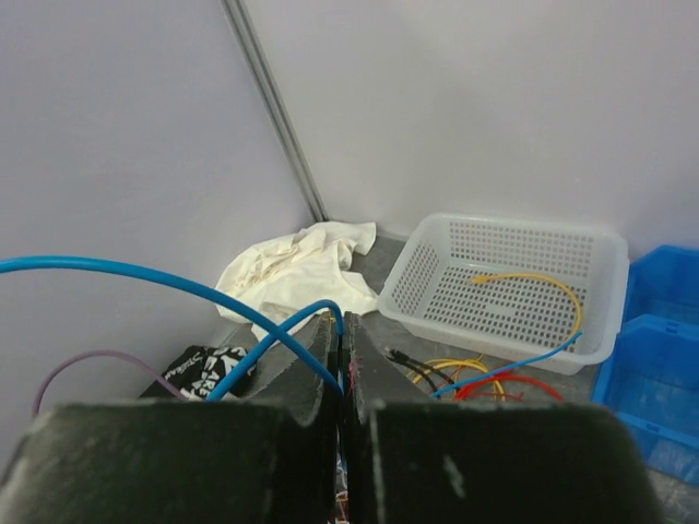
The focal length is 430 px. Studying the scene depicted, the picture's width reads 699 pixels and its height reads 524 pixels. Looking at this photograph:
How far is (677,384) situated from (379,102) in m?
0.639

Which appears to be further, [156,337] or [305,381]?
[156,337]

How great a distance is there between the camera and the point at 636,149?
58.0 cm

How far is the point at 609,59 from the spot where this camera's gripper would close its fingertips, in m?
0.570

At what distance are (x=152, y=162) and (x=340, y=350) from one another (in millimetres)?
768

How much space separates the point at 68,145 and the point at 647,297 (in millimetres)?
950

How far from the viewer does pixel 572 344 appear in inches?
26.50

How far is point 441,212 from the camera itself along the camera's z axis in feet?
2.750

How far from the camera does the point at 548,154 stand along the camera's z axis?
657mm

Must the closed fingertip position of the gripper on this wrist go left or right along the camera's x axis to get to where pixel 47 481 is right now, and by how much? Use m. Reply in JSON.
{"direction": "left", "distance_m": 0.020}

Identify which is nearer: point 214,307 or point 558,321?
point 558,321

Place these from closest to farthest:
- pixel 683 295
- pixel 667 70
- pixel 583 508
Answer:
pixel 583 508
pixel 667 70
pixel 683 295

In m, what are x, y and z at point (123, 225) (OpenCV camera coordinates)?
(-0.395, -0.066, 0.750)

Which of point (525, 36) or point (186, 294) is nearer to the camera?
point (525, 36)

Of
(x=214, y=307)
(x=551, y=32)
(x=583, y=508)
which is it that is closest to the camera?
(x=583, y=508)

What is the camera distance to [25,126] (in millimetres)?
604

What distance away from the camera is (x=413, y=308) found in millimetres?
788

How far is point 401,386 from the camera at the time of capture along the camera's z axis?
0.273 feet

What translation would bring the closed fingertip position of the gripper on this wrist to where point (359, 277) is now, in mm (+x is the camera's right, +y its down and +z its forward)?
(28, 10, 729)

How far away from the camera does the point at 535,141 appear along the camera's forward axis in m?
0.656

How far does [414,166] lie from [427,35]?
0.251 m

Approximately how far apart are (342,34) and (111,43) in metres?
0.369

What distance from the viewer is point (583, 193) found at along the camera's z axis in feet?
2.197

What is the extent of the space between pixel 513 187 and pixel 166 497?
78.4 centimetres

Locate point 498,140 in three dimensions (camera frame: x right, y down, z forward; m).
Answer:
(0.246, -0.200, 0.692)

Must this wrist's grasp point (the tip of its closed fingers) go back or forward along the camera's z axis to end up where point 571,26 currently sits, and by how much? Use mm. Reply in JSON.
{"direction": "forward", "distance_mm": 376}

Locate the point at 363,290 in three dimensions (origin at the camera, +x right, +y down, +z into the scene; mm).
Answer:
(32, 56, 854)
